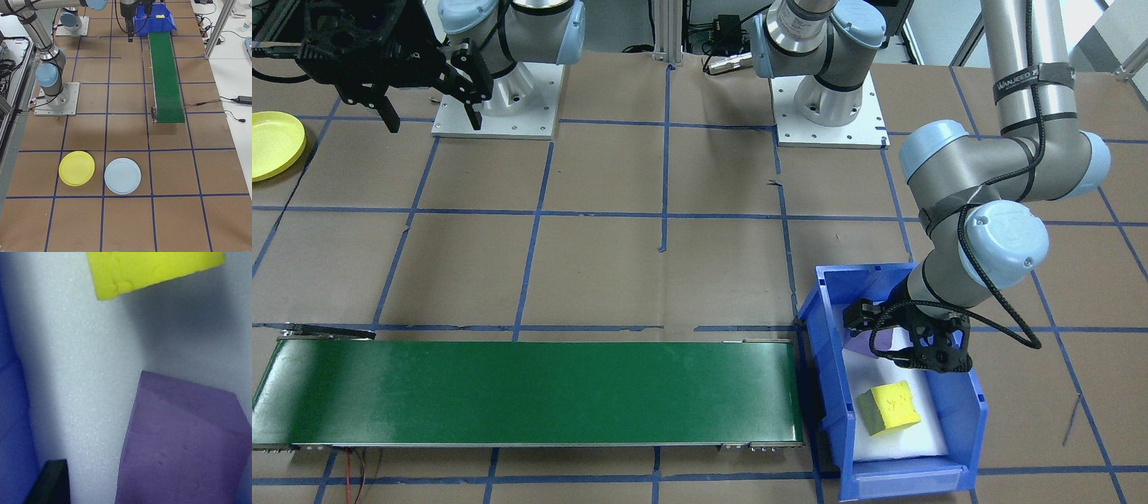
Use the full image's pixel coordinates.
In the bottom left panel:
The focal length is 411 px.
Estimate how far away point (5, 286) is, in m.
0.239
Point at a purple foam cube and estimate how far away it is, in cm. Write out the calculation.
Pixel: (179, 459)
Opposite edges: (124, 445), (242, 473)
Size in the image = sqrt((242 - 124)^2 + (473 - 445)^2) = 121 px
Real size ≈ 5.8 cm
Depth = focal length * real size / size in the image = 411 * 5.8 / 121 = 19.7 cm
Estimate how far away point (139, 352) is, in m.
0.247
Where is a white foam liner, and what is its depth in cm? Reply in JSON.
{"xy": [50, 329], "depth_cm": 24.4}
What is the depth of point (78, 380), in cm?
24.9
